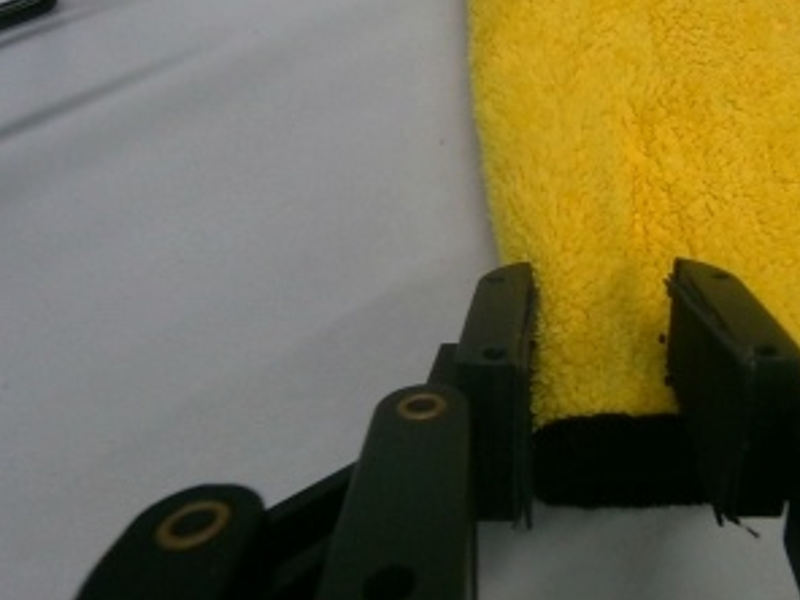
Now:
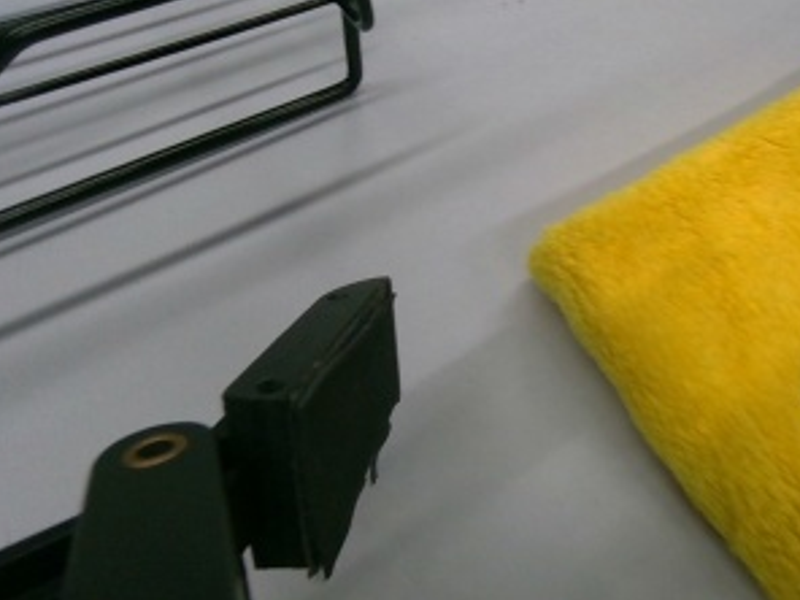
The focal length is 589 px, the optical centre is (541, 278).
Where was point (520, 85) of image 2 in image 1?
out of view
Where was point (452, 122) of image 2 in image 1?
[191, 37]
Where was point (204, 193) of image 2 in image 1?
out of view
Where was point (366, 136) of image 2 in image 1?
[72, 60]
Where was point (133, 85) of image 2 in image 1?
out of view
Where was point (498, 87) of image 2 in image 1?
out of view
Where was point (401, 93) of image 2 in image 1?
[124, 5]
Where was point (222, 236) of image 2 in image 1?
out of view
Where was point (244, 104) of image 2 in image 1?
out of view
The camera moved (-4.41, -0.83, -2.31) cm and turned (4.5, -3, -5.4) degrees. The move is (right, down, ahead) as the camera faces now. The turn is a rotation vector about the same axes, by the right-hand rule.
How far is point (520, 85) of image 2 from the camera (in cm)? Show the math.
Match in image 1: out of view, so can't triangulate
Estimated depth ≈ 18.0 cm
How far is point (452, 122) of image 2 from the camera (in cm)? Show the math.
Match in image 1: (191, 37)
Lens distortion: small
Without the rotation = (191, 37) rotated by (-4.5, 3, 5.4) degrees = (261, 67)
Parallax in x = 261 − 452 = -191 px
Pixels from centre = 261 − 541 = -280 px
Depth = (focal length × move right − pixels from centre × move ahead) / parallax = (589 × (-4.41) − (-280) × (-2.31)) / (-191) = (-2597.49 − 646.8) / (-191) = -3244.29 / (-191) = 17.0 cm
